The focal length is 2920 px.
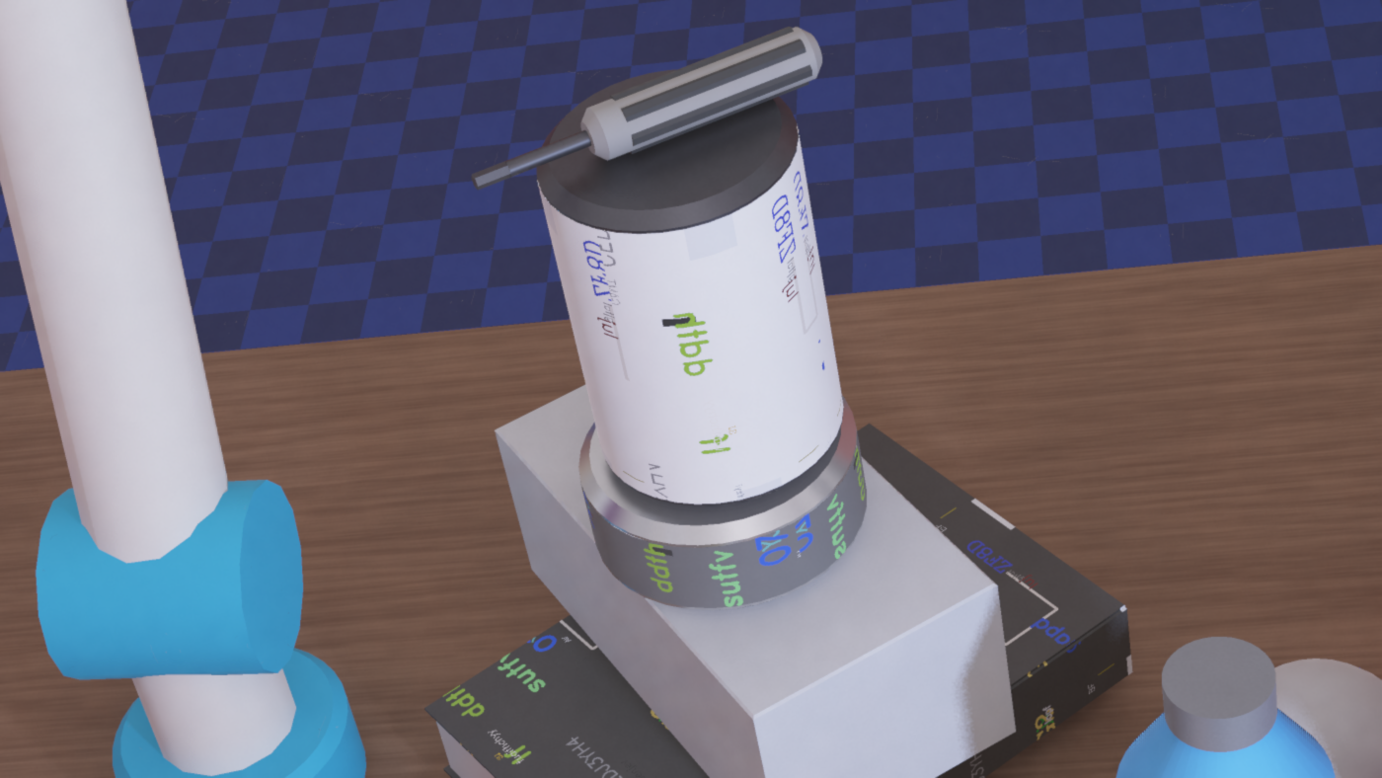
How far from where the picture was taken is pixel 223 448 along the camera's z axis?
1.14 meters

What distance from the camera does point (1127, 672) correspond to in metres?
0.96

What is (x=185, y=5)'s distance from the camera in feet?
9.05

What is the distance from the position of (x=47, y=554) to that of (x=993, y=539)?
30.8 cm

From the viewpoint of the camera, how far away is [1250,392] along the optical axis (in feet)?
3.51

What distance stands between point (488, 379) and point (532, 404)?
26 millimetres

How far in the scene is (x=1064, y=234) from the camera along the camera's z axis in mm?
2286

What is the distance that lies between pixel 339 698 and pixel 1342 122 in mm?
1537

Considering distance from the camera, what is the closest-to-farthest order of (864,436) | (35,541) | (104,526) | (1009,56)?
(104,526)
(864,436)
(35,541)
(1009,56)

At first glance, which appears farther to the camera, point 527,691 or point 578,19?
point 578,19

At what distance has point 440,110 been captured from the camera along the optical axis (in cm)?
255.5

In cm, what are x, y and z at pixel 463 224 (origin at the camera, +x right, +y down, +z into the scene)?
(-18.9, -13.6, 242.1)

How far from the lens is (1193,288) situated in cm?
111.9

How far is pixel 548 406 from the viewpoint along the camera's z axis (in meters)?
0.96

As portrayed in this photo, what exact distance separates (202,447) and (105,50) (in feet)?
0.43

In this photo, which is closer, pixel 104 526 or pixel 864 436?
pixel 104 526

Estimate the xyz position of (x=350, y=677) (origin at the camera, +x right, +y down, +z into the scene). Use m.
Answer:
(-0.120, 0.102, 1.030)

